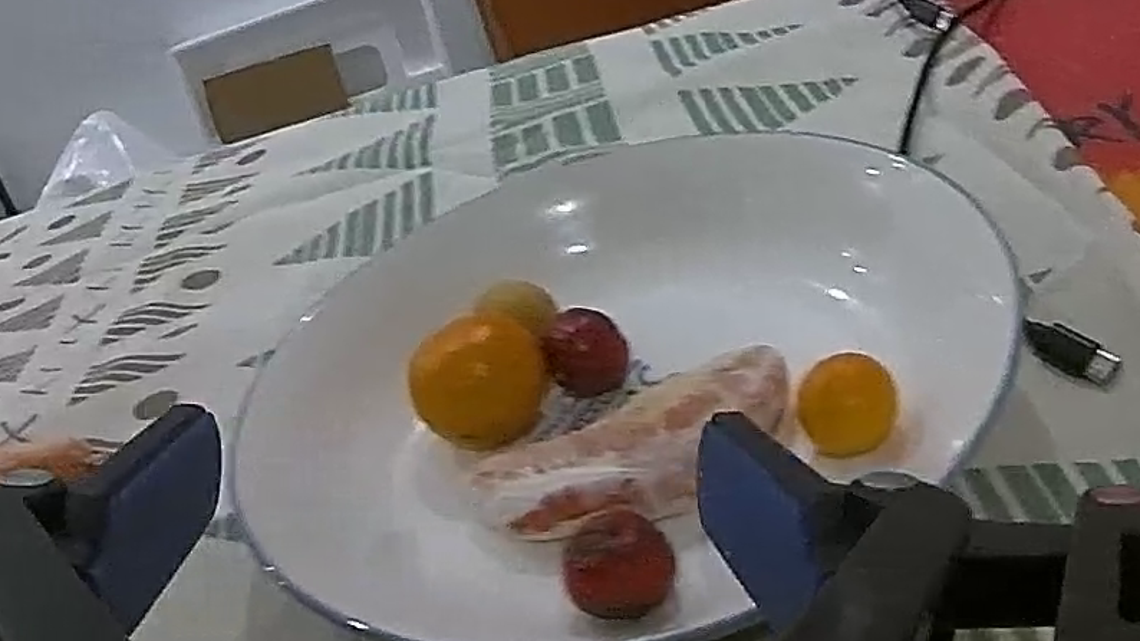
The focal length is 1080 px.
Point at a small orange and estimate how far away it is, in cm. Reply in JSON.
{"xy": [474, 378], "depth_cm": 27.9}
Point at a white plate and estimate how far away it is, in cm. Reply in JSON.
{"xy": [809, 249], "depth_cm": 29.7}
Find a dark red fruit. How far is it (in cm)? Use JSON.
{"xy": [618, 566], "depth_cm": 21.0}
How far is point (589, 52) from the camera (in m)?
0.56
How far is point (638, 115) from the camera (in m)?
0.46
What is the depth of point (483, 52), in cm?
181.7
